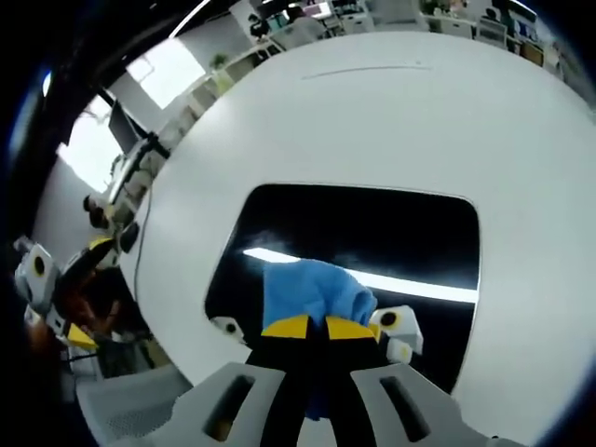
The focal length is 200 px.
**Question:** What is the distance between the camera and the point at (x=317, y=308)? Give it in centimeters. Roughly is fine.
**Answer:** 11

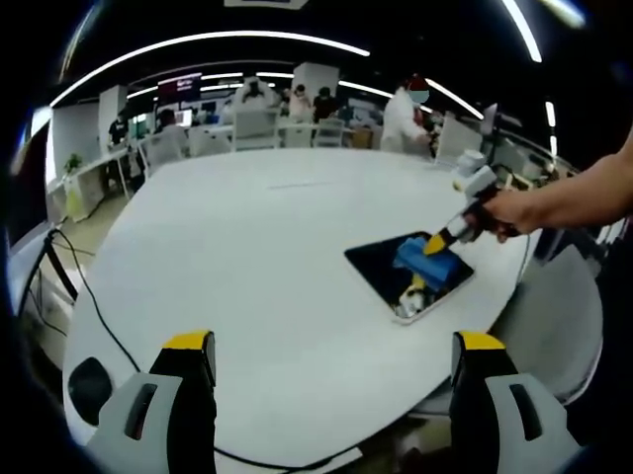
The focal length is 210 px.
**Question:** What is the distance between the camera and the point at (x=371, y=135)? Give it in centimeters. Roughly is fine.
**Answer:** 452

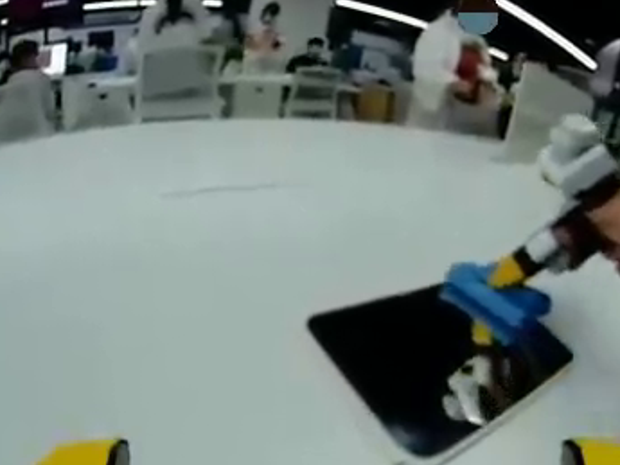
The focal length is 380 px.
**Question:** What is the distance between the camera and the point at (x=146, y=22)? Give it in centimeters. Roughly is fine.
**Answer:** 196

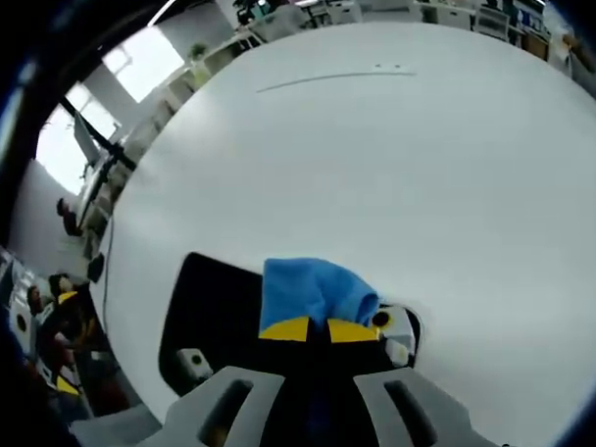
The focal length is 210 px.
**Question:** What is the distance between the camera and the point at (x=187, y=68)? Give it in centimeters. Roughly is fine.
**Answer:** 288

